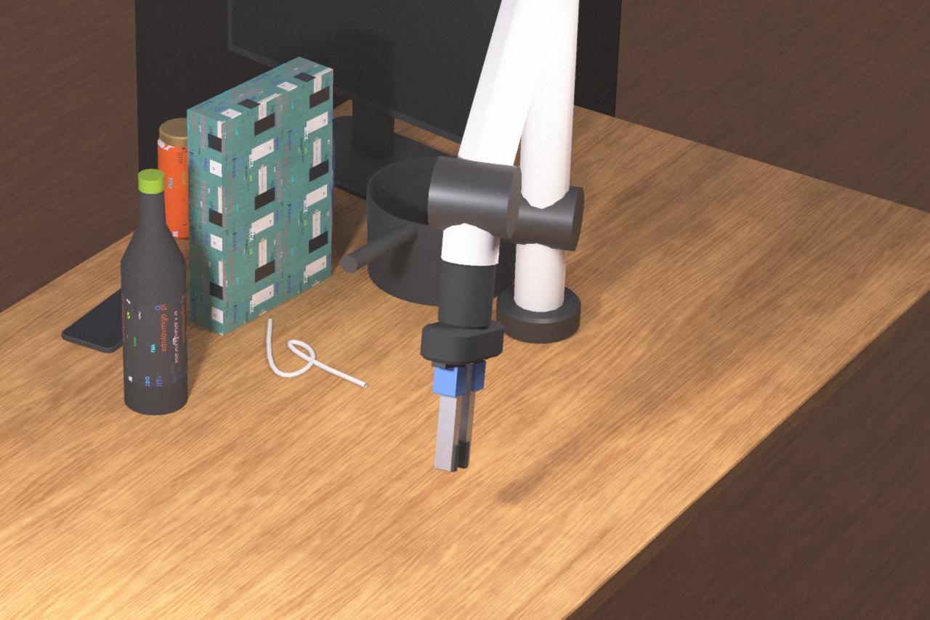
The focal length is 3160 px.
Point (17, 114) and the bottle at (154, 308) differ in depth, and the closer of them is the bottle at (154, 308).
In terms of distance to the camera, between point (896, 91) and point (220, 131) the larger belongs to point (896, 91).
From point (521, 271) to point (455, 341) it is 50 cm.
The distance from the camera to the monitor at (377, 67) comes out to 424 cm.
The distance of the monitor at (377, 67) from the bottle at (154, 308) is about 70 cm.
In the real scene, the box at (259, 194) and point (896, 91) are separated by 286 cm, point to point.
The box at (259, 194) is at a depth of 387 cm.
The image puts point (521, 271) at a depth of 390 cm.
